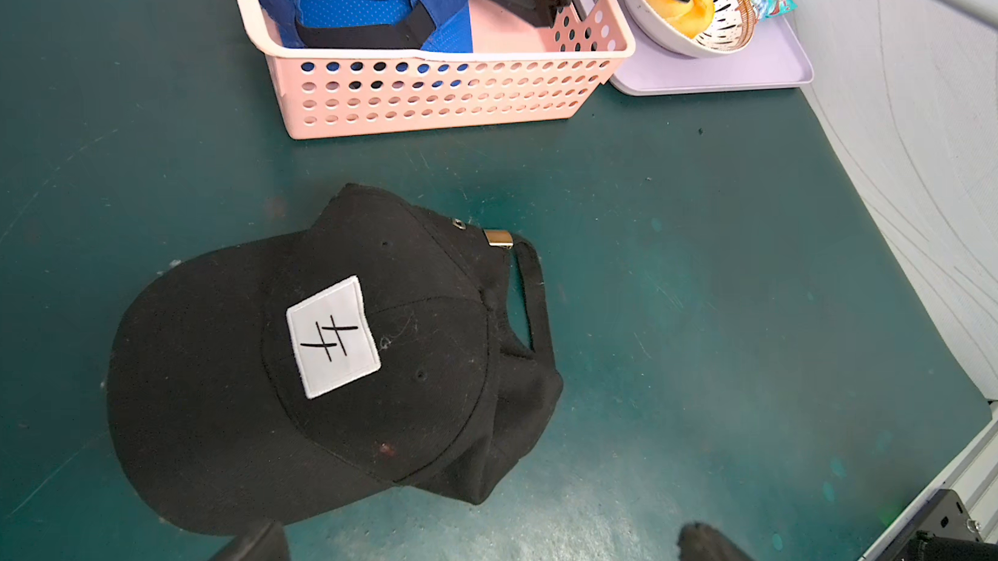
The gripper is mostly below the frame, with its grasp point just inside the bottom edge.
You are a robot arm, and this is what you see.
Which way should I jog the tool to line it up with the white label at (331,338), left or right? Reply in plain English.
I'm going with left.
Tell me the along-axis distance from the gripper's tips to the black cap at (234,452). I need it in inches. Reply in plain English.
Something like 4.1 inches.
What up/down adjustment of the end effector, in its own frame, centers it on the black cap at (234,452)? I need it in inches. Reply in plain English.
It's 2.9 inches down in the gripper's frame.
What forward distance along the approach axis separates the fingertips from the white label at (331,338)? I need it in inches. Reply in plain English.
I'd say 4.8 inches.
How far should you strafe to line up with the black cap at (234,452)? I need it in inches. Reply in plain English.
Maybe 5.2 inches left.
